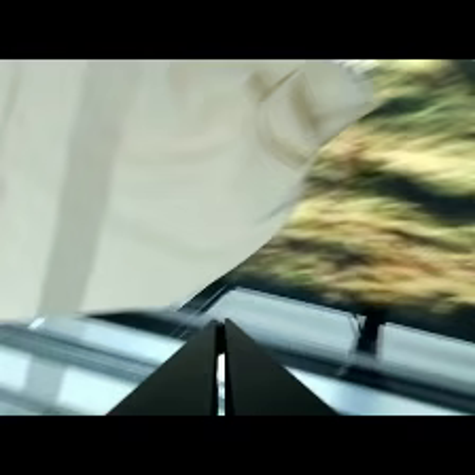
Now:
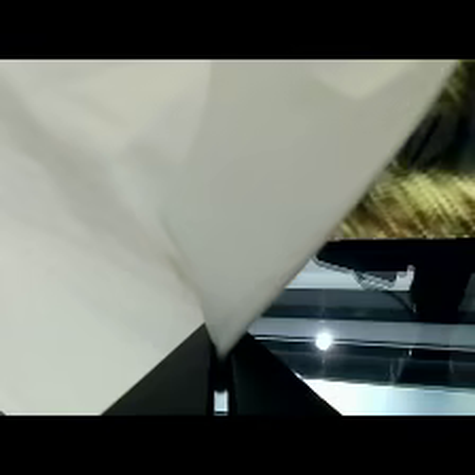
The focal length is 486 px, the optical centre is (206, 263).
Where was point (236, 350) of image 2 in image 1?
on the gripper
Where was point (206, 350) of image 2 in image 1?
on the gripper
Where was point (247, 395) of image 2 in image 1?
on the gripper
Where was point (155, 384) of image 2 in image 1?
on the gripper
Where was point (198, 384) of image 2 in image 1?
on the gripper
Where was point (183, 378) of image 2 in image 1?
on the gripper
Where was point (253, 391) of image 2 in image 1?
on the gripper
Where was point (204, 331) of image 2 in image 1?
on the gripper
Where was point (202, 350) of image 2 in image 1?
on the gripper
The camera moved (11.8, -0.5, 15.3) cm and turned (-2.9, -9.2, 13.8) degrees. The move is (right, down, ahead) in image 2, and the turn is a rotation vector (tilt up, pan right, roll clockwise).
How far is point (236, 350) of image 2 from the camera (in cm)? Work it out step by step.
Same point in image 1: it moves with the camera, so can't triangulate
Estimated depth ≈ 13.9 cm
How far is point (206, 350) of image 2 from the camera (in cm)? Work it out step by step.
Same point in image 1: it moves with the camera, so can't triangulate
Estimated depth ≈ 13.5 cm
